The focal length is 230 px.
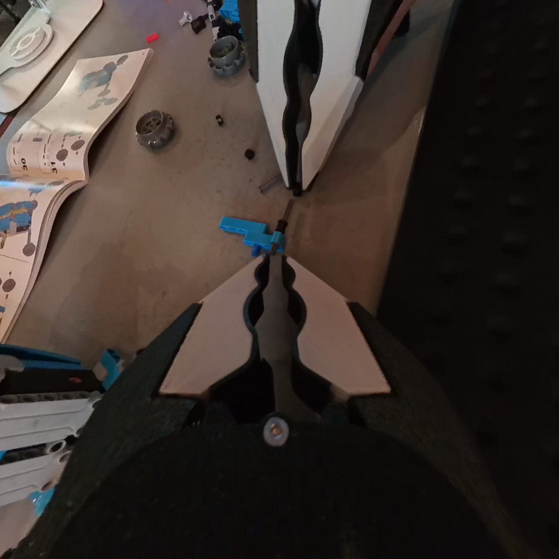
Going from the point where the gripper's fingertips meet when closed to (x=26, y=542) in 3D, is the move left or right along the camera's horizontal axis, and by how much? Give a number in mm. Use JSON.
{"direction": "left", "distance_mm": 44}

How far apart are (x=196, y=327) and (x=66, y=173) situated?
0.935ft

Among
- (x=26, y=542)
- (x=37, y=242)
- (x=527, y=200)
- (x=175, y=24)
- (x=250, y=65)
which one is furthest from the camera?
(x=175, y=24)

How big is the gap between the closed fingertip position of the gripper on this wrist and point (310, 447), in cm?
11.5

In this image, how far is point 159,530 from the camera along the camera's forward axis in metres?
0.04

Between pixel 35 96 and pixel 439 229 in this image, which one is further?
pixel 35 96

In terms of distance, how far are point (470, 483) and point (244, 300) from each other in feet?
0.26

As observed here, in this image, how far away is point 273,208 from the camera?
179 millimetres

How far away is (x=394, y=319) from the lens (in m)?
0.12

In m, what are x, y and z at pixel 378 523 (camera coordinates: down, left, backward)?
(0.041, -0.017, -0.040)

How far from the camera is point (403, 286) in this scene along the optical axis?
0.13 meters

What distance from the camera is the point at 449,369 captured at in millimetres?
107

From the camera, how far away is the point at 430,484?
0.04m

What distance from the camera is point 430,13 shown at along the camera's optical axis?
19.5 centimetres

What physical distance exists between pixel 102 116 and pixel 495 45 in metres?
0.34

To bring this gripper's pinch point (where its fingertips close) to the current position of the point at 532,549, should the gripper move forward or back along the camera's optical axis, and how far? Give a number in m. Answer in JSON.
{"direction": "back", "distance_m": 0.068}

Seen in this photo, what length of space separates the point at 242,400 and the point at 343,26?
206 mm

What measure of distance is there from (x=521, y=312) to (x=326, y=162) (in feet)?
0.48

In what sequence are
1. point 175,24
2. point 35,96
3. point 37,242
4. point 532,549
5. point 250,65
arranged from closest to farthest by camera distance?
point 532,549 → point 250,65 → point 37,242 → point 175,24 → point 35,96

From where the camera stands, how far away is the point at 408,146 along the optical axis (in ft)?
0.55

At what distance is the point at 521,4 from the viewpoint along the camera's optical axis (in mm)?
152

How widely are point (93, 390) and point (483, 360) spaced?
212 mm

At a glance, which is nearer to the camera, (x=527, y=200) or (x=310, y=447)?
(x=310, y=447)

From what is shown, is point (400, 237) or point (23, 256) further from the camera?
point (23, 256)

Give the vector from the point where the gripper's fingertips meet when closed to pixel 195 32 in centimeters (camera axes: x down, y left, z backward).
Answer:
(-26.8, 9.6, -11.5)

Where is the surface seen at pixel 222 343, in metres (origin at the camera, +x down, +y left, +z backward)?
(0.021, 0.019, -0.077)

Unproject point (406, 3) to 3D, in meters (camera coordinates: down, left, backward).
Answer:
(-0.152, -0.070, -0.129)
